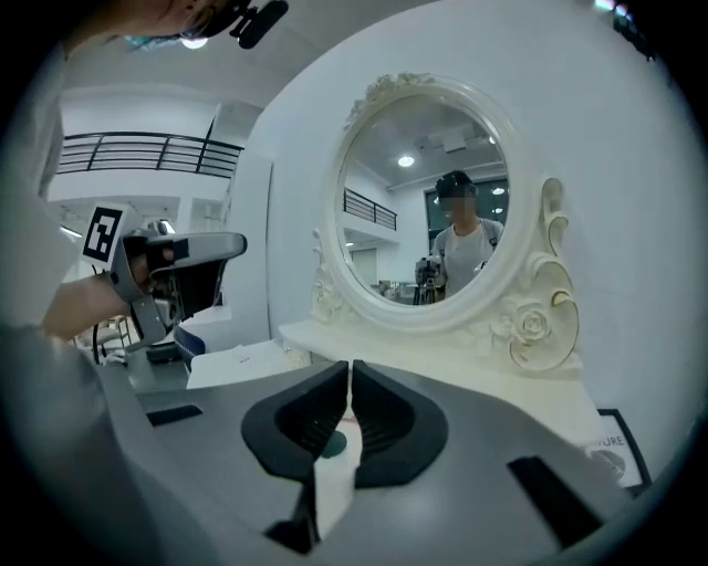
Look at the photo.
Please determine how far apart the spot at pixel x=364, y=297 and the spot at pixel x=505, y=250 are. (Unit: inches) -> 12.1 in
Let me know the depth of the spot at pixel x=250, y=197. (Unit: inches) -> 36.8 in
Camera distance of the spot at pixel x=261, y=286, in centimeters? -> 102.4 cm
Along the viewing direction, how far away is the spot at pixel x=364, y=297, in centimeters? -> 41.1 cm
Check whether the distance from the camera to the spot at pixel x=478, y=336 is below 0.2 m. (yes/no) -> no
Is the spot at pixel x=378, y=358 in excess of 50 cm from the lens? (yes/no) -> no
